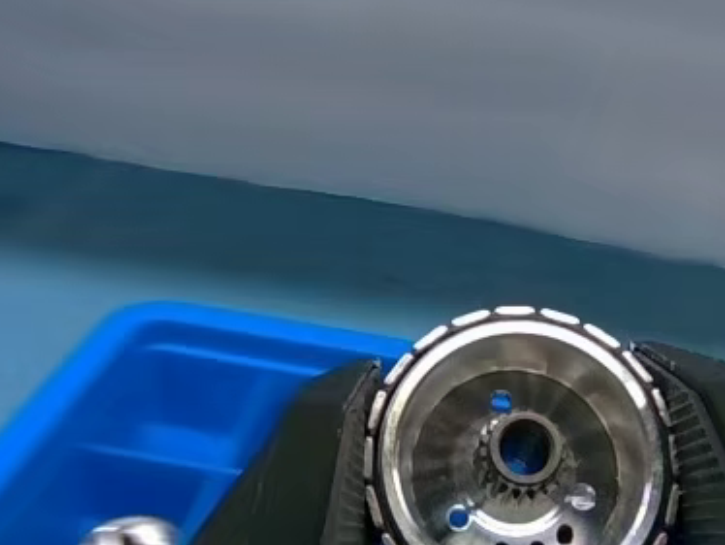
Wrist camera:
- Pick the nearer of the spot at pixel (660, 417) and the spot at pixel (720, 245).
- The spot at pixel (660, 417) is nearer.
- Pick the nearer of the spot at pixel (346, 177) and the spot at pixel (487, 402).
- The spot at pixel (487, 402) is nearer.
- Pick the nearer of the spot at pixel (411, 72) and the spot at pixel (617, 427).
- The spot at pixel (617, 427) is nearer.
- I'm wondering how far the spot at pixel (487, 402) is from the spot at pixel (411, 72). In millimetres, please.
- Around 435 millimetres, point to point.
